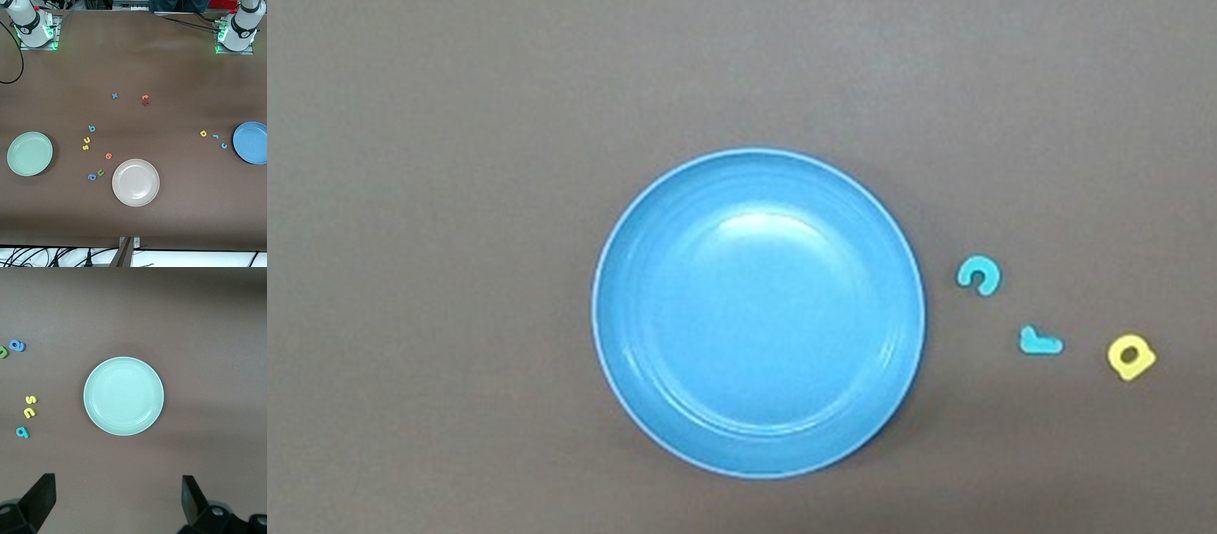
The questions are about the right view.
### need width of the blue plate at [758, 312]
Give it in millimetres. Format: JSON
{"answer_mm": 201}

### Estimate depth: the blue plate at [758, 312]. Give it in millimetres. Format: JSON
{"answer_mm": 577}

